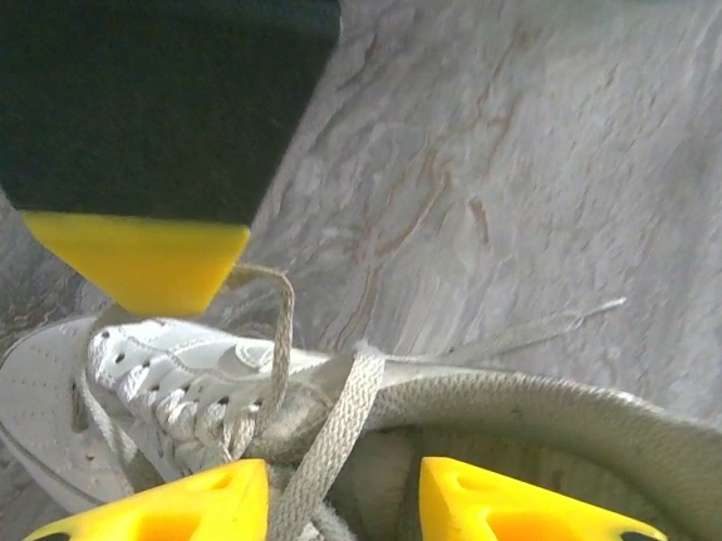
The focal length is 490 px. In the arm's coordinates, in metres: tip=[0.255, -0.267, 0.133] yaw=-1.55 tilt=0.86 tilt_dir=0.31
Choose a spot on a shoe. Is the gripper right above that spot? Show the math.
Shoe: at (117, 404)
Where the gripper would land: (383, 487)
Error right in the picture: about -0.088 m
Error up in the picture: about 0.025 m
Picture right, in the arm's axes = (cos(yaw), sin(yaw)) = (cos(-1.55), sin(-1.55)) = (0.021, -1.000)
Picture up, in the arm's axes = (-sin(yaw), cos(yaw)) = (1.000, 0.021)
Move = error right * picture right + error up * picture up = -0.088 * (0.021, -1.000) + 0.025 * (1.000, 0.021) = (0.023, 0.089) m
Target = tip + move = (0.255, -0.267) + (0.023, 0.089) = (0.278, -0.178) m
Length of the move = sqrt(0.023^2 + 0.089^2) = 0.092 m
Lined up (within 0.02 m)? 0.092 >= 0.02, so no
